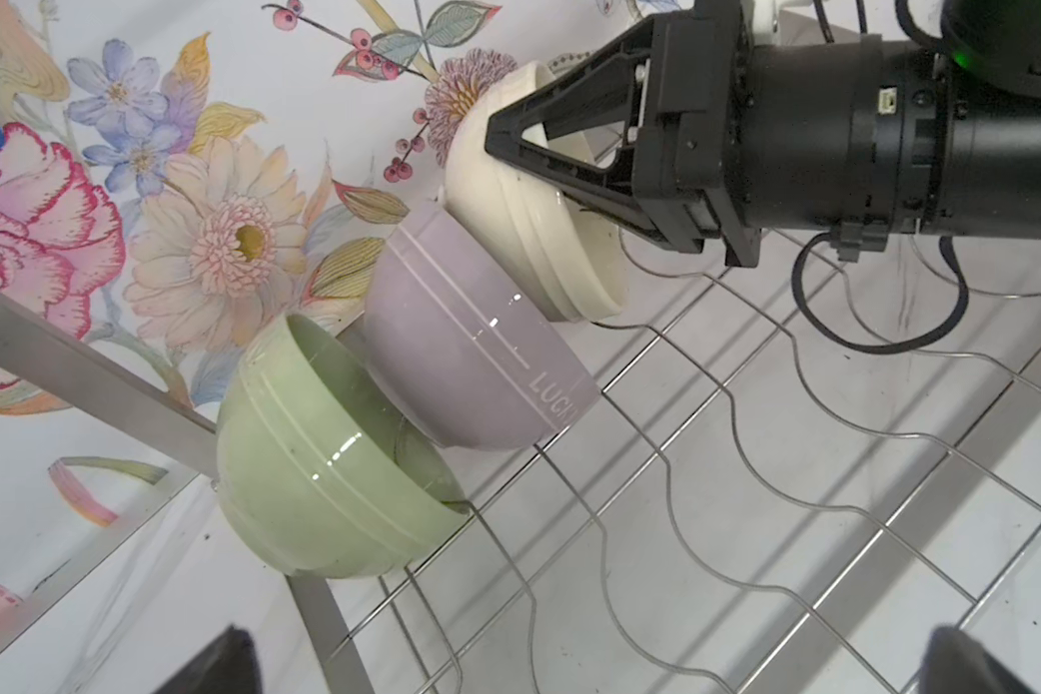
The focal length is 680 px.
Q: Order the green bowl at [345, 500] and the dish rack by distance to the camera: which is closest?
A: green bowl
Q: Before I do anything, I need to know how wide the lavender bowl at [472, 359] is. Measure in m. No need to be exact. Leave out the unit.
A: 0.09
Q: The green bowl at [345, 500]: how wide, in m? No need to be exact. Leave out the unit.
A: 0.09
